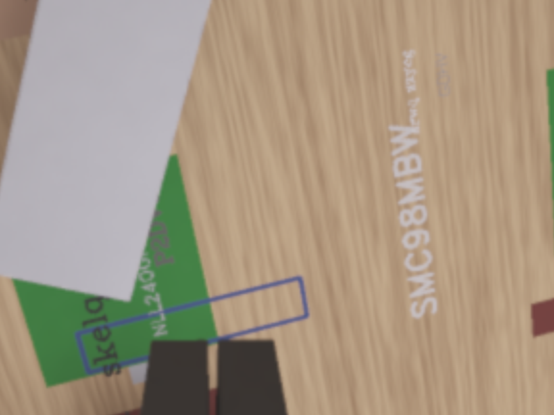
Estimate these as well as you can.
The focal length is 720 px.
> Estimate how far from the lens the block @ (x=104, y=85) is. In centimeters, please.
25.9 centimeters
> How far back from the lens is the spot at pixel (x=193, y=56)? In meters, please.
0.264 meters
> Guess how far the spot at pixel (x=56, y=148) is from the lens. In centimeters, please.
26.1 centimeters
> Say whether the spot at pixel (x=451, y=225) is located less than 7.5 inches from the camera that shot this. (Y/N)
N
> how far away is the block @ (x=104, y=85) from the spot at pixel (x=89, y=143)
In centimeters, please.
2.2 centimeters
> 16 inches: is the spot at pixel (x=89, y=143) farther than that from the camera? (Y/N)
N
